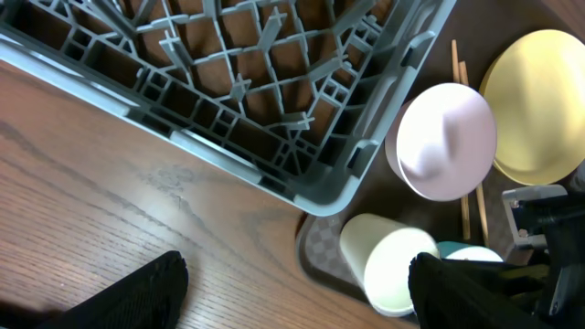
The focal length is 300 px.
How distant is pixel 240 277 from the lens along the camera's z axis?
12.53 inches

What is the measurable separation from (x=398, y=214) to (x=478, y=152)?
0.109 meters

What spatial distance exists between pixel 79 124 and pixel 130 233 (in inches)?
4.38

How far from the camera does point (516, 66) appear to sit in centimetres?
35.6

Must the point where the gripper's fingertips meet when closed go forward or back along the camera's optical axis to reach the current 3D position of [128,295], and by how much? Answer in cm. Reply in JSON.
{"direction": "back", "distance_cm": 2.8}

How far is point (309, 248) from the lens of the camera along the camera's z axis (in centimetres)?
32.8

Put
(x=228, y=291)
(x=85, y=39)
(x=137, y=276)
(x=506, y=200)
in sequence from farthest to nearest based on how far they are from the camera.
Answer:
1. (x=228, y=291)
2. (x=85, y=39)
3. (x=506, y=200)
4. (x=137, y=276)

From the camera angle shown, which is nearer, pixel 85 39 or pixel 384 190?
pixel 85 39

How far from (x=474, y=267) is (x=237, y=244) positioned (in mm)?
217

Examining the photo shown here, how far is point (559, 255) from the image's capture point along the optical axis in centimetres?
17.2

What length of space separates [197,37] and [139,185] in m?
0.152

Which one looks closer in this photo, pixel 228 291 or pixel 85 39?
pixel 85 39

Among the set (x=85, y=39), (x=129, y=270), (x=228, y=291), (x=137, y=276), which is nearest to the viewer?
(x=137, y=276)

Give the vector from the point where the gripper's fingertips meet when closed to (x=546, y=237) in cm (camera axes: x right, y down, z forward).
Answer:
(15.4, 1.0, 8.4)

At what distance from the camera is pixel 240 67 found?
0.288 metres

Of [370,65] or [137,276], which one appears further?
[370,65]

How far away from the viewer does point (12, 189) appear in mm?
262

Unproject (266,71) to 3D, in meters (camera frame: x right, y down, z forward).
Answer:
(-0.028, -0.092, 0.292)

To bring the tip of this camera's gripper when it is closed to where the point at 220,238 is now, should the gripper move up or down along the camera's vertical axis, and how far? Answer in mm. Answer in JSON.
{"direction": "down", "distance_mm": 42}

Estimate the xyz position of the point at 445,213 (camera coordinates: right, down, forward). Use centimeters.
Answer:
(18.4, 5.9, 36.2)

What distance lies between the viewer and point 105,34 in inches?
9.80

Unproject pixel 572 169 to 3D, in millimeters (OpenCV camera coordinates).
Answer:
(356, 6, 376)

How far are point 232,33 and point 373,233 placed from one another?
0.231 m

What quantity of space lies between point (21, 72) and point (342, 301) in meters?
0.387

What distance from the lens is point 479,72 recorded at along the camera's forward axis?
34.9 centimetres

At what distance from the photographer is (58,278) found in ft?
0.916

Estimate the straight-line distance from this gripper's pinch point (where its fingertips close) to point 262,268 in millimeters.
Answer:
242
